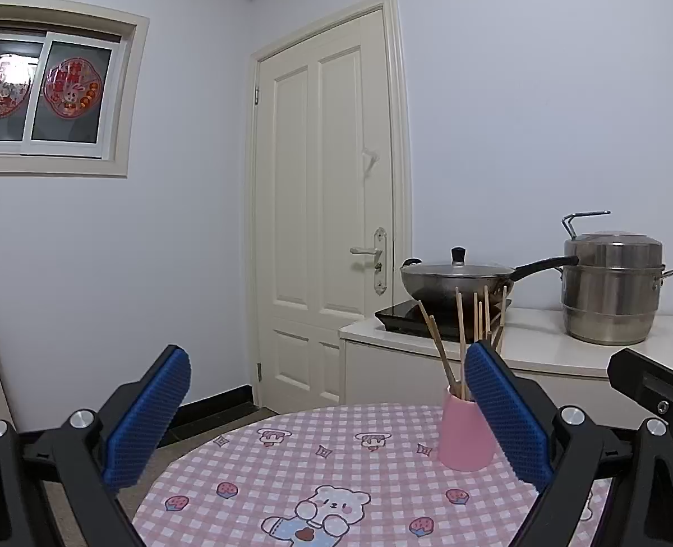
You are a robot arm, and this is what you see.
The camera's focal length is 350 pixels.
**So how far away from us is pixel 239,404 in this picture, in feet?**
~6.2 ft

**If I'm looking through this camera, how far away is pixel 229,100, in feet?**
~5.6 ft

**Need the closer of pixel 525,508 and pixel 136,288 to the camera.**
Pixel 525,508

**Can you measure pixel 239,404 to pixel 229,100, in feet?**
~5.8 ft

**From where the camera sits, does pixel 83,316 lie nearer than pixel 162,392?**
No

**Would you say pixel 370,59 sits under 2 ft away from the camera?**
No

**what is distance between pixel 136,288 and pixel 370,59
Use feet.**
~4.8 ft

